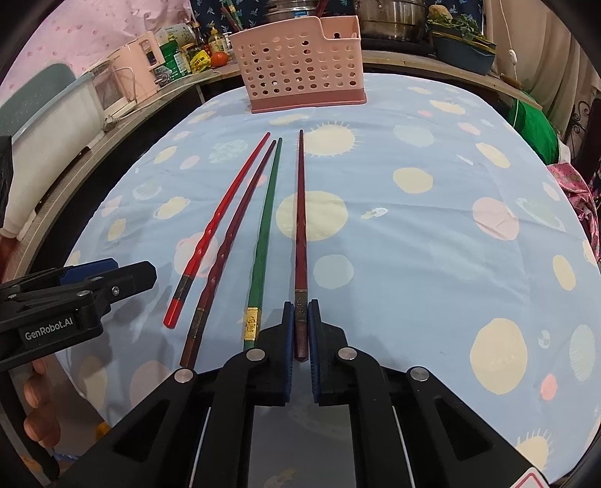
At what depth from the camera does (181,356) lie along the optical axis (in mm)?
121

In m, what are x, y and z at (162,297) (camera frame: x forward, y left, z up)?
(0.149, 0.104, -0.034)

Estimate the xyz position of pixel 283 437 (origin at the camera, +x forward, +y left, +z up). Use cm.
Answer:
(8.9, 0.9, -9.3)

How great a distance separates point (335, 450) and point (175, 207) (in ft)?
0.778

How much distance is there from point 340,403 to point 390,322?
0.209 ft

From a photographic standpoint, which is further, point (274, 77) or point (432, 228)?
point (274, 77)

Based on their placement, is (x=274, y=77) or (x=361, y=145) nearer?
(x=361, y=145)

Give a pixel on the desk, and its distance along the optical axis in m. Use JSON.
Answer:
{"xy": [432, 263], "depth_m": 0.129}

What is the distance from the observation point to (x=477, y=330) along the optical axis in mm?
99

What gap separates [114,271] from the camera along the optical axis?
10.2 cm

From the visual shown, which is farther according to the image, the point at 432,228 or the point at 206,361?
the point at 432,228

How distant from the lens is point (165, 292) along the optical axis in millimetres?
151

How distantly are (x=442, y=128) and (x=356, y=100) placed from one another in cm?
13.3

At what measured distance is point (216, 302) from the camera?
0.456 feet

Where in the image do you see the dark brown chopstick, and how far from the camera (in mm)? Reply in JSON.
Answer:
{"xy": [300, 225], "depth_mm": 161}

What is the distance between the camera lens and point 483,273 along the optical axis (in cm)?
11.6

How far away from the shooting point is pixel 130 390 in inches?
4.25

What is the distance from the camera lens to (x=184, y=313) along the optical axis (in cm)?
13.8

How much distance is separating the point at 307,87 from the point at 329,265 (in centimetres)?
27.9
